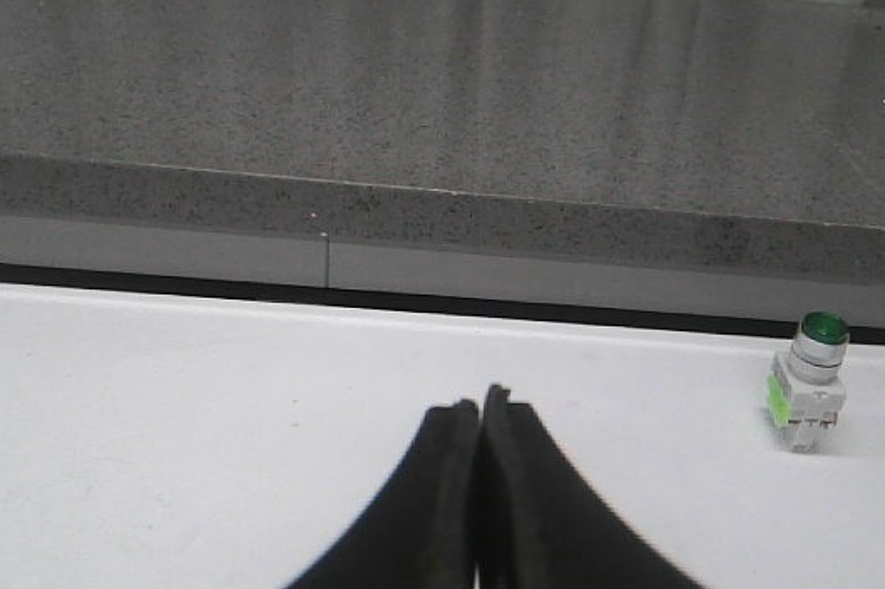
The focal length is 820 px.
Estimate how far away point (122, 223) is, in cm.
53.2
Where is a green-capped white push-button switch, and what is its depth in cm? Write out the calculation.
Position in the image: (810, 380)
Opposite edges: (803, 451), (811, 312)
Apparent size = sqrt((811 - 803)**2 + (451 - 312)**2) = 139 px
Physical size ~ 8.4 cm
Depth = focal length * physical size / apparent size = 820 * 8.4 / 139 = 49.6 cm
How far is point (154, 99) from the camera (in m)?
0.58
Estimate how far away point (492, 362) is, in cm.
52.3
